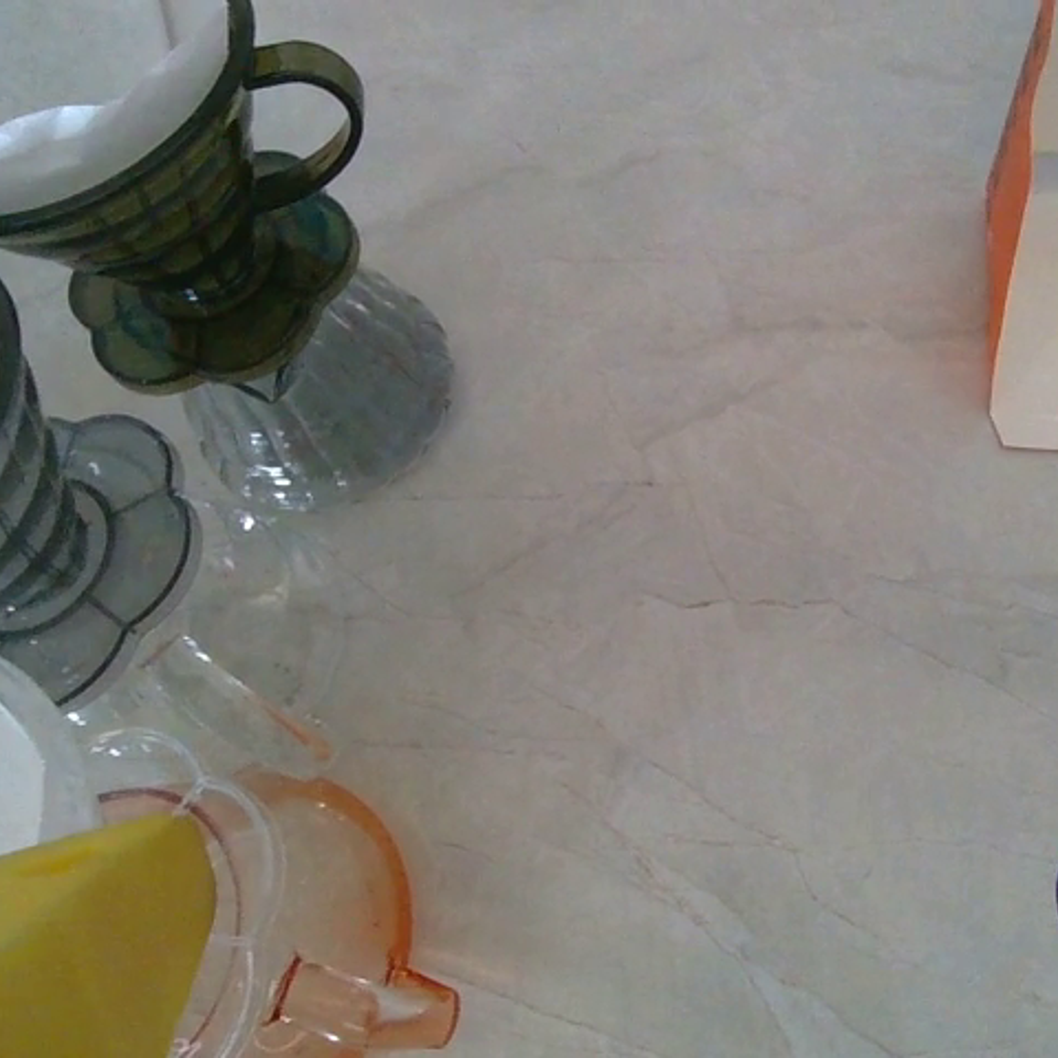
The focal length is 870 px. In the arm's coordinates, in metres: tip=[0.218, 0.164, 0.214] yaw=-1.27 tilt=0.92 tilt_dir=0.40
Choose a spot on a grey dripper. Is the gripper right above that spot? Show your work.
Grey dripper: pixel (38, 530)
Where the gripper would land: (718, 925)
Offset right in the picture ≈ -0.175 m
Offset up in the picture ≈ 0.096 m
Picture right, in the arm's axes = (cos(yaw), sin(yaw)) = (cos(-1.27), sin(-1.27)) = (0.296, -0.955)
Picture up, in the arm's axes = (-sin(yaw), cos(yaw)) = (0.955, 0.296)
Move = offset right · picture right + offset up · picture up = -0.175 · (0.296, -0.955) + 0.096 · (0.955, 0.296) = (0.040, 0.196) m
New position = tip + move = (0.218, 0.164) + (0.040, 0.196) = (0.258, 0.360) m
Distance to move = √(0.040² + 0.196²) = 0.200 m
Lined up (within 0.02 m)? 0.200 ≥ 0.02, so no
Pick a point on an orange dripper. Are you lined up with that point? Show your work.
Orange dripper: pixel (325, 862)
Where the gripper would land: (718, 925)
Offset right in the picture ≈ -0.131 m
Offset up in the picture ≈ 0.021 m
Picture right, in the arm's axes = (cos(yaw), sin(yaw)) = (cos(-1.27), sin(-1.27)) = (0.296, -0.955)
Picture up, in the arm's axes = (-sin(yaw), cos(yaw)) = (0.955, 0.296)
Move = offset right · picture right + offset up · picture up = -0.131 · (0.296, -0.955) + 0.021 · (0.955, 0.296) = (-0.019, 0.131) m
New position = tip + move = (0.218, 0.164) + (-0.019, 0.131) = (0.199, 0.295) m
Distance to move = √((-0.019)² + 0.131²) = 0.132 m
Lined up (within 0.02 m)? 0.132 ≥ 0.02, so no
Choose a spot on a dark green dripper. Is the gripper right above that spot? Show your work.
Dark green dripper: pixel (201, 186)
Where the gripper would land: (718, 925)
Offset right in the picture ≈ -0.118 m
Offset up in the picture ≈ 0.172 m
Picture right, in the arm's axes = (cos(yaw), sin(yaw)) = (cos(-1.27), sin(-1.27)) = (0.296, -0.955)
Picture up, in the arm's axes = (-sin(yaw), cos(yaw)) = (0.955, 0.296)
Move = offset right · picture right + offset up · picture up = -0.118 · (0.296, -0.955) + 0.172 · (0.955, 0.296) = (0.129, 0.164) m
New position = tip + move = (0.218, 0.164) + (0.129, 0.164) = (0.347, 0.328) m
Distance to move = √(0.129² + 0.164²) = 0.209 m
Lined up (within 0.02 m)? 0.209 ≥ 0.02, so no
